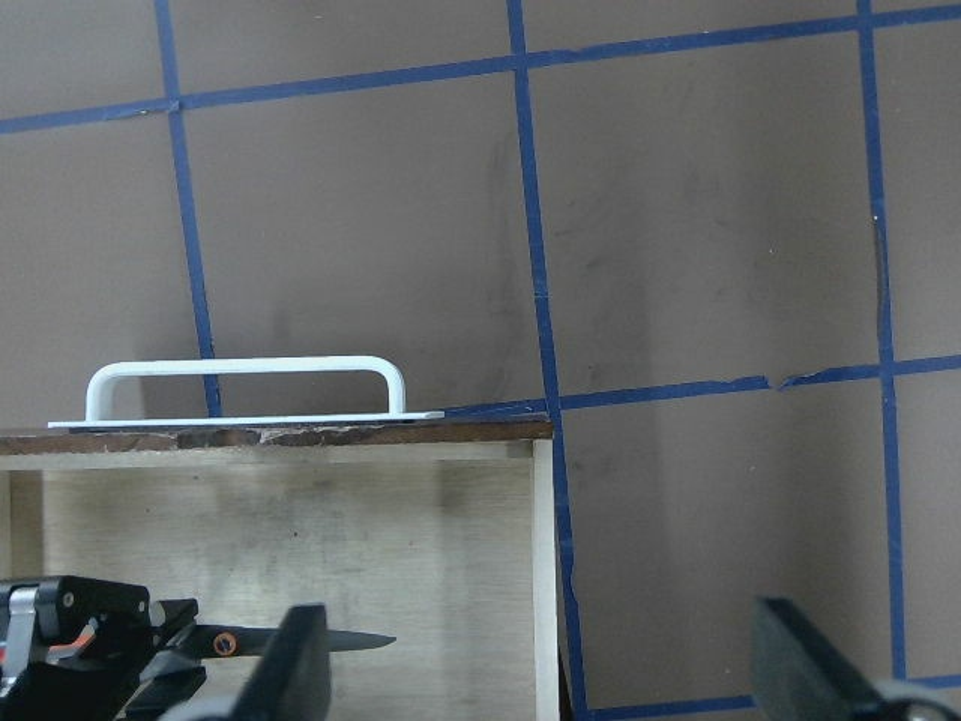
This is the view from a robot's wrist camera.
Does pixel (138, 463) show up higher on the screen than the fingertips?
yes
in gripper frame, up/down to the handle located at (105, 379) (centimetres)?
2.9 centimetres up
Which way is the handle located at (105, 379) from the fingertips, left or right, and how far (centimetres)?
21.3 centimetres left
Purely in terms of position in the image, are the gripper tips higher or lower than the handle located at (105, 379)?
lower
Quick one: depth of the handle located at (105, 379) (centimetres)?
36.7 centimetres
